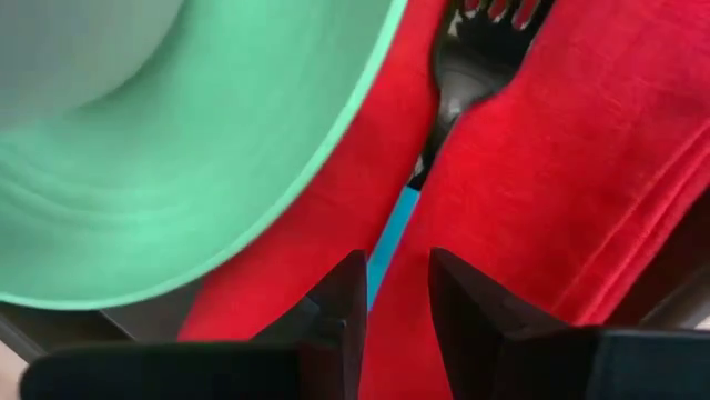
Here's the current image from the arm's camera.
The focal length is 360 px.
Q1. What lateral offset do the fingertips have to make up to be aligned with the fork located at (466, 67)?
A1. 19 mm to the right

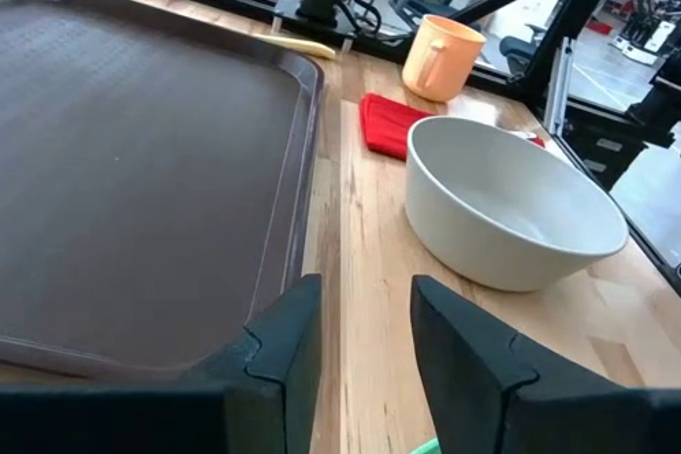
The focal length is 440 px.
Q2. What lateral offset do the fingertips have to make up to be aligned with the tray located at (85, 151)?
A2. 184 mm to the left

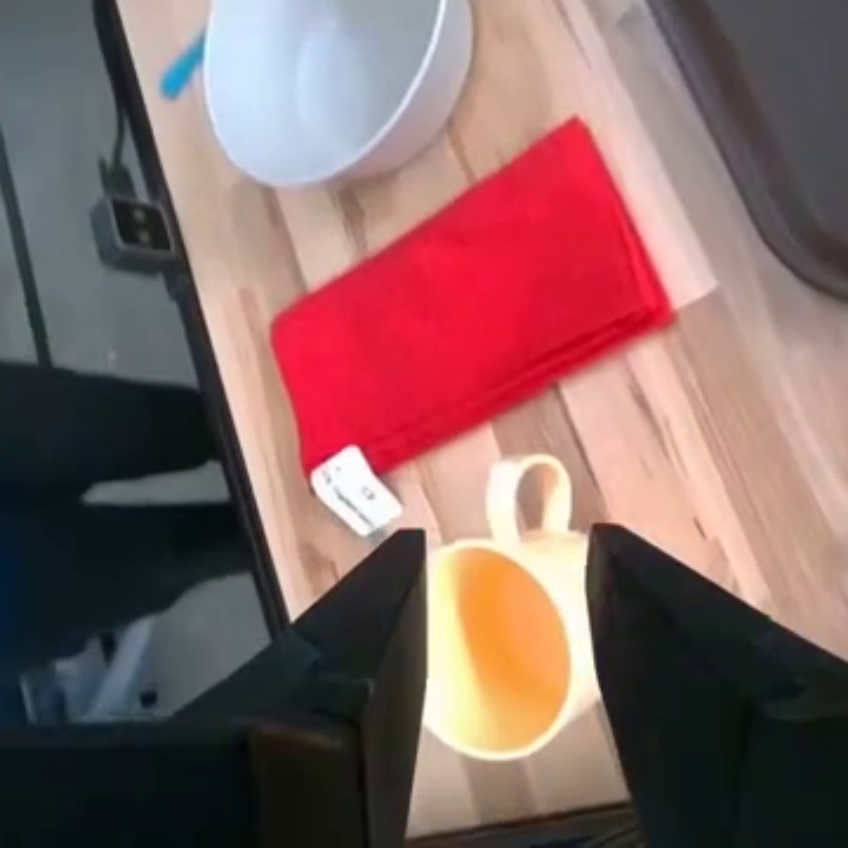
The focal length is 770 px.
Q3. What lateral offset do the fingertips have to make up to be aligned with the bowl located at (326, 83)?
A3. 76 mm to the left

